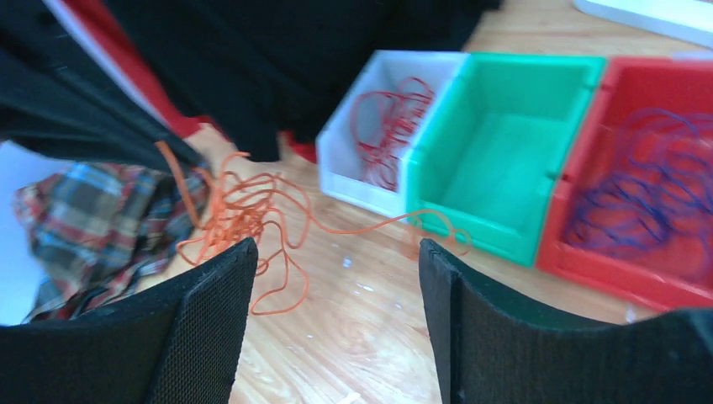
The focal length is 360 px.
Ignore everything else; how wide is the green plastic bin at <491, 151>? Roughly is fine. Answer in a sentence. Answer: From the image, the width of the green plastic bin at <491, 151> is estimated at 5 inches.
